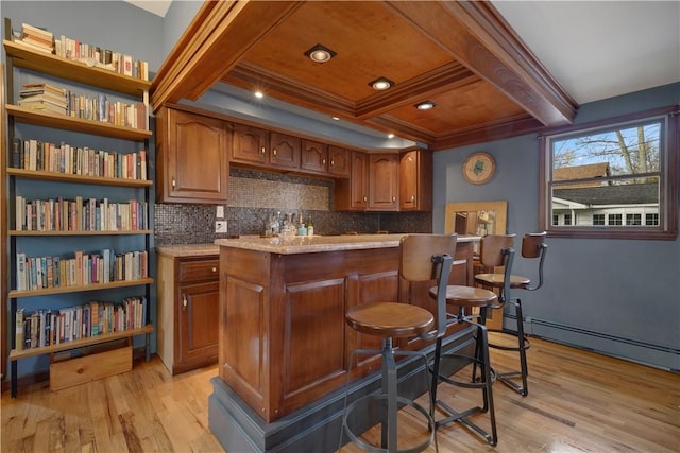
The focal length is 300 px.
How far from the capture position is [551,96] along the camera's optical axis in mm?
2668

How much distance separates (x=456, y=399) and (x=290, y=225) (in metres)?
2.53

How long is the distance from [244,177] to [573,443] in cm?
349

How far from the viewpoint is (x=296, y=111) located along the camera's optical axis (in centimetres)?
346

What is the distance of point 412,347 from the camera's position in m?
2.13

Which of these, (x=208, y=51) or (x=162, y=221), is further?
(x=162, y=221)

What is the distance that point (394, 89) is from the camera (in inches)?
106

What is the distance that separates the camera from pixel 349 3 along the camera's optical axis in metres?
1.67

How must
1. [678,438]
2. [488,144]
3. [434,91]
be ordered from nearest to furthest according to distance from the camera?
[678,438]
[434,91]
[488,144]

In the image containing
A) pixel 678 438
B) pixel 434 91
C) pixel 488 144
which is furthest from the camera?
pixel 488 144

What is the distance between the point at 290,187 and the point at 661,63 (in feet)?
11.8

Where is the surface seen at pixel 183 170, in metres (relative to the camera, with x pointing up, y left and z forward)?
(0.51, 1.41, 2.70)

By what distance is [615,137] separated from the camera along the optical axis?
9.84 ft

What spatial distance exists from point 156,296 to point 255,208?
137cm

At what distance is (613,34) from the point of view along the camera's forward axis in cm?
201

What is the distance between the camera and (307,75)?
8.07 ft

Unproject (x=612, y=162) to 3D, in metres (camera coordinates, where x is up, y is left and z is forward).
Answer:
(0.64, -2.74, 3.02)

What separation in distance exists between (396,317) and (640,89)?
3.34 meters

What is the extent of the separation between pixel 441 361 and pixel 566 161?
8.55 ft

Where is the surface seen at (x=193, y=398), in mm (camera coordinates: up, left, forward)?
(-1193, 1013, 2086)

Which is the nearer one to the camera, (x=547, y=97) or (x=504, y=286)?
(x=504, y=286)

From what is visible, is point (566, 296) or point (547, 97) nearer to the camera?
point (547, 97)

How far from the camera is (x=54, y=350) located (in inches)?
83.6
